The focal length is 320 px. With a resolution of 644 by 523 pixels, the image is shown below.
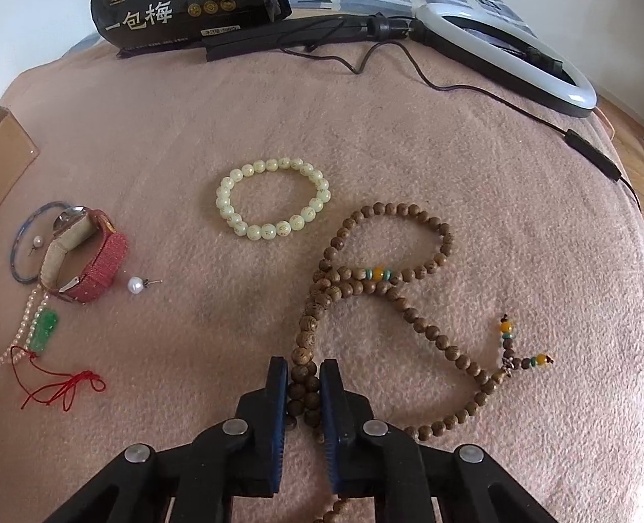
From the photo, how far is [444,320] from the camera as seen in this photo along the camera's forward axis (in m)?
0.139

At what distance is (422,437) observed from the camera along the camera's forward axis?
4.50 inches

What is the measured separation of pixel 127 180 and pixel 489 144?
0.258 m

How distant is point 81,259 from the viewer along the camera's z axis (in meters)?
0.156

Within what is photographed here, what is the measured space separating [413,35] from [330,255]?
29.4 cm

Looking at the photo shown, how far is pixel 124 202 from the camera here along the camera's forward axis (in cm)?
17.4

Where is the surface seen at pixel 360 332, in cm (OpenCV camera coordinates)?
(1.7, 3.1, 13.7)

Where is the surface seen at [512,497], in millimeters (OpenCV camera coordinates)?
(46, 53, 48)

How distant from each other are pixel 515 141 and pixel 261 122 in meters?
0.195

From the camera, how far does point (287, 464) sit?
0.363 ft

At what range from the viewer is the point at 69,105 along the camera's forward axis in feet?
0.817

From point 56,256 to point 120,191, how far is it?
6.2 cm

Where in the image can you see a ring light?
(527, 59)

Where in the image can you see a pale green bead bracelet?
(274, 197)

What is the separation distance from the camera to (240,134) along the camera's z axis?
0.198 metres

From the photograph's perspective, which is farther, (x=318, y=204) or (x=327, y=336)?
(x=318, y=204)

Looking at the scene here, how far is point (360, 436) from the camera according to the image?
2.94 inches

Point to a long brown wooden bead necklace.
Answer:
[400, 302]

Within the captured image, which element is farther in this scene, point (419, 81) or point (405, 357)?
point (419, 81)

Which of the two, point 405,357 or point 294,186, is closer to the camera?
point 405,357
